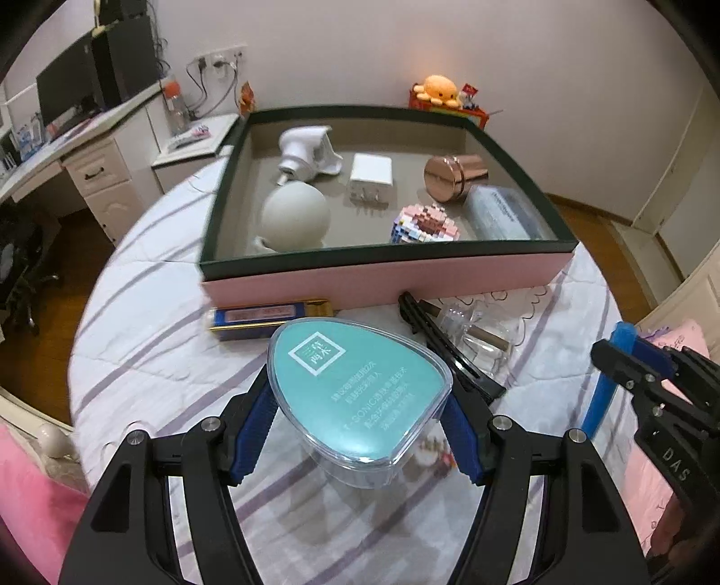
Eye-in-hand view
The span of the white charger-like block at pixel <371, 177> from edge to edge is 3.8 cm.
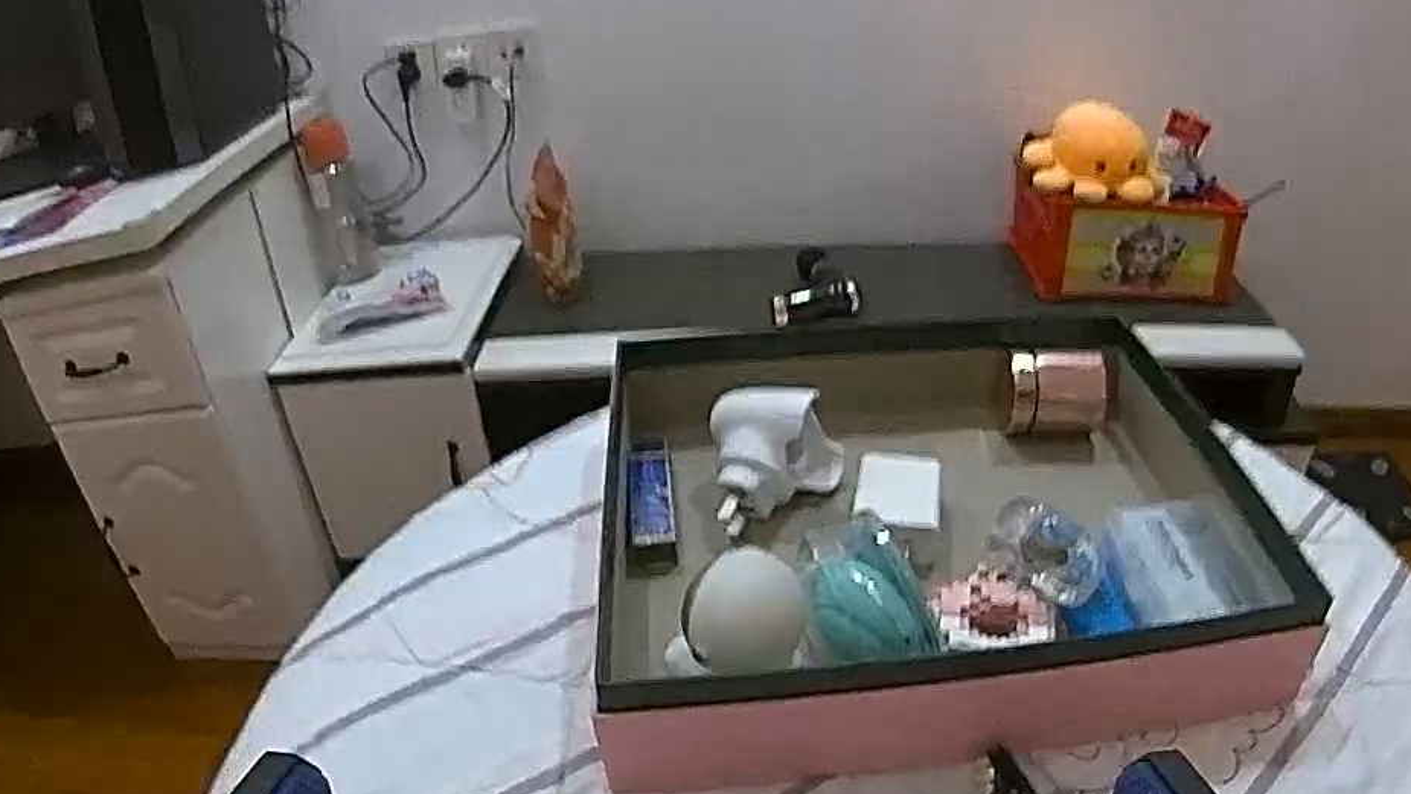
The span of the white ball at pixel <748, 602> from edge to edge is 4.1 cm.
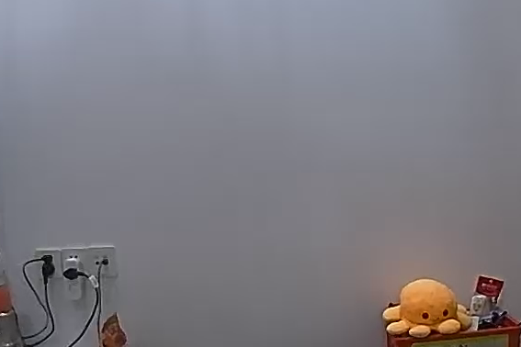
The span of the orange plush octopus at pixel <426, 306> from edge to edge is 18.5 cm.
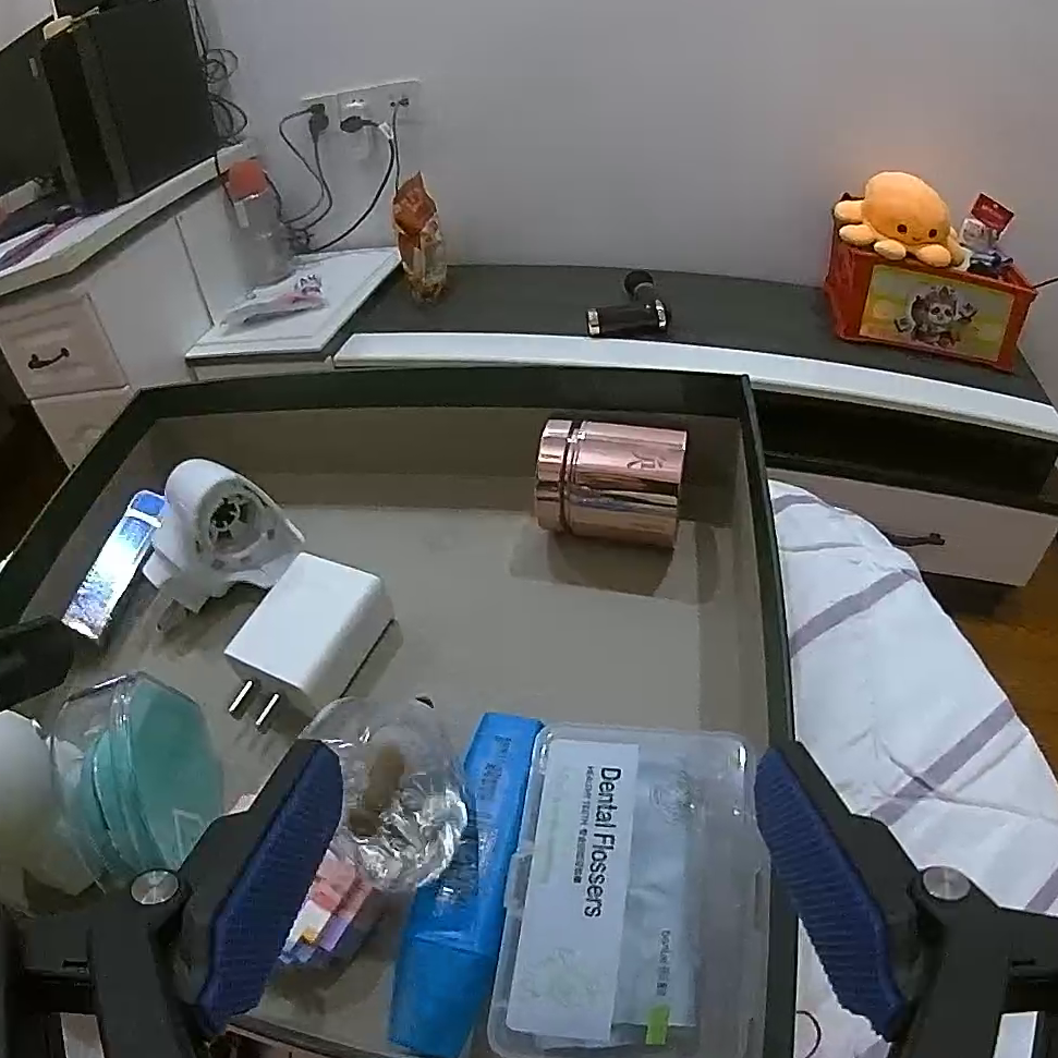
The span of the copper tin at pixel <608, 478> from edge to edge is 5.0 cm.
